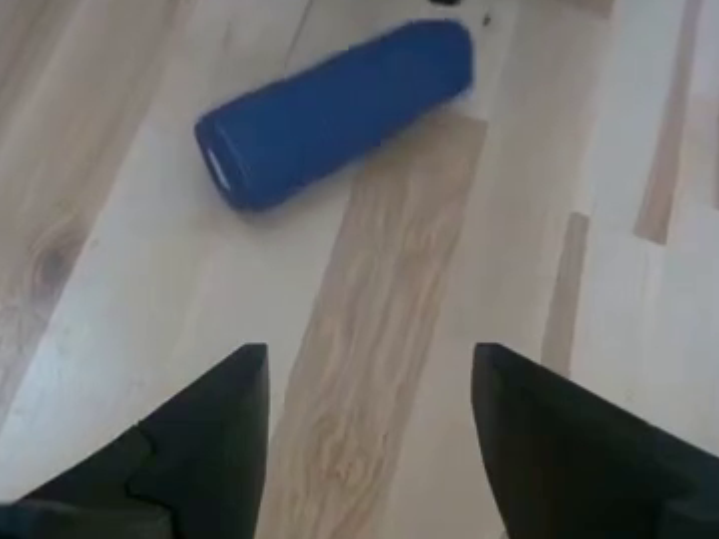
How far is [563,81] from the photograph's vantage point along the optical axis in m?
0.297

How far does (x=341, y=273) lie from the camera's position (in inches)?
9.98

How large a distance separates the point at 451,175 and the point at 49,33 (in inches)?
6.87

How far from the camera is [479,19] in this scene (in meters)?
0.296

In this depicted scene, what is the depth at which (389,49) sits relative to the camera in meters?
0.243

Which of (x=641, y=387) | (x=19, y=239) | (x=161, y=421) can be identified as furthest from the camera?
(x=641, y=387)

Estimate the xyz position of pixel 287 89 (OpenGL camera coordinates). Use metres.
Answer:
(-0.026, 0.065, -0.231)

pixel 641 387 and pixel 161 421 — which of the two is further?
pixel 641 387

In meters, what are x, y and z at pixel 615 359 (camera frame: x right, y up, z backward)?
(0.103, -0.036, -0.269)

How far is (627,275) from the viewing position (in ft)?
0.915

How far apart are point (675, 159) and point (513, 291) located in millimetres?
104

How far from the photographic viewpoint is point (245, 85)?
0.868ft

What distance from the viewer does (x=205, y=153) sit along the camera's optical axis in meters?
0.226

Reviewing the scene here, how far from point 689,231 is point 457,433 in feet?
0.457

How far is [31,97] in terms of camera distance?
245mm

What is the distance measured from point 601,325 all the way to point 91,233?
205 millimetres

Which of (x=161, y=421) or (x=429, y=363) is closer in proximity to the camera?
(x=161, y=421)

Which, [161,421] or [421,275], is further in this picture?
[421,275]

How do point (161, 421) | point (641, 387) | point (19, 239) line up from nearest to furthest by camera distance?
point (161, 421) < point (19, 239) < point (641, 387)

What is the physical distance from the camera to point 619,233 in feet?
0.928

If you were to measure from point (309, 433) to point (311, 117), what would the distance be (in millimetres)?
114

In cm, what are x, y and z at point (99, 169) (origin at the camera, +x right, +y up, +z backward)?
(-10.1, 3.9, -24.4)

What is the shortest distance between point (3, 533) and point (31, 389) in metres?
0.211
